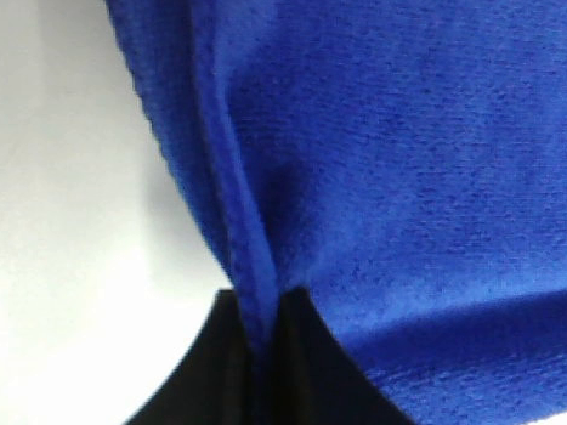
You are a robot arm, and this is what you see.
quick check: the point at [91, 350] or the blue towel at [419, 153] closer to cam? The blue towel at [419, 153]
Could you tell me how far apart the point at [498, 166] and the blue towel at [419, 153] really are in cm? 2.3 cm
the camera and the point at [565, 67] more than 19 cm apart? No
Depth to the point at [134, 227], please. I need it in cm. 14.3 cm
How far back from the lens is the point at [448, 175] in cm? 13.8 cm
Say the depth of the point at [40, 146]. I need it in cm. 12.4 cm
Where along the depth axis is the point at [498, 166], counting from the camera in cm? 14.4 cm
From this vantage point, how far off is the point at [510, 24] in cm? 13.0 cm
